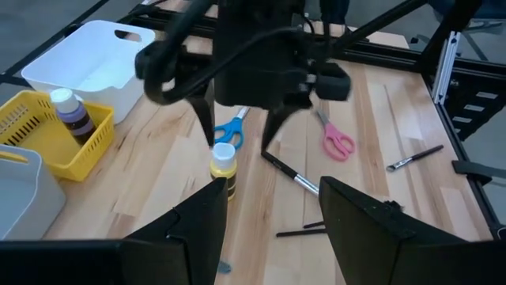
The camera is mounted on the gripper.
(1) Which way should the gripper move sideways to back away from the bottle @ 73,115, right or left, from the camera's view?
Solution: Right
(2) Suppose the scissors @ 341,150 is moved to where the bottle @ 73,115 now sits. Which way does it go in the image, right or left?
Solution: Left
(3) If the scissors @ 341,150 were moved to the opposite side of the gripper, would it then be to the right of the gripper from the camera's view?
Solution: No
